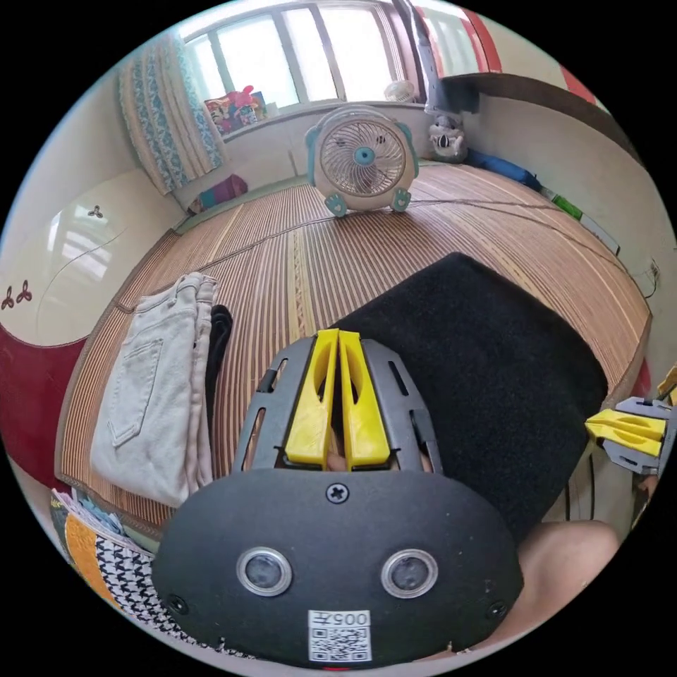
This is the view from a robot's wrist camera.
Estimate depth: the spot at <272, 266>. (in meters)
It's about 0.430 m away.
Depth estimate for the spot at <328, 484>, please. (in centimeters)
4.9 cm from the camera.
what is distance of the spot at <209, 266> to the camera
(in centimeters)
54.4 cm or so.
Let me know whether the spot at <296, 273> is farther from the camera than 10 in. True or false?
True
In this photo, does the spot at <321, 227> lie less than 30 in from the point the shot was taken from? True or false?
True
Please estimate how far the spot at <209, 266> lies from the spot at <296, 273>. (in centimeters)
I'd say 39.0 cm.
